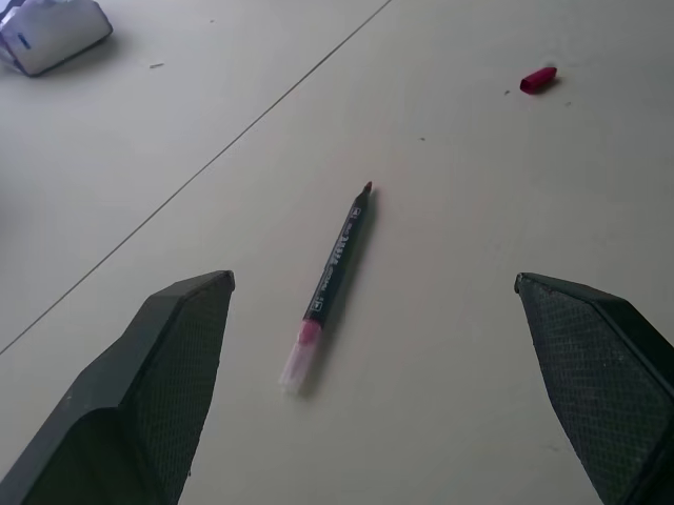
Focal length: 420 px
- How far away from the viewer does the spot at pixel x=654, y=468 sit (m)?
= 0.060
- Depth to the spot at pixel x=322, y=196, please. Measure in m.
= 0.245
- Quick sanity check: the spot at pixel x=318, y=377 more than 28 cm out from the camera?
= No.
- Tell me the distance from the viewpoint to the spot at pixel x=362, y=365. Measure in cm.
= 18.5
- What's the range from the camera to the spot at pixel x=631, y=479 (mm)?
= 64
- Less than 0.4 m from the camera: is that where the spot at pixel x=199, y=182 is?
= Yes.
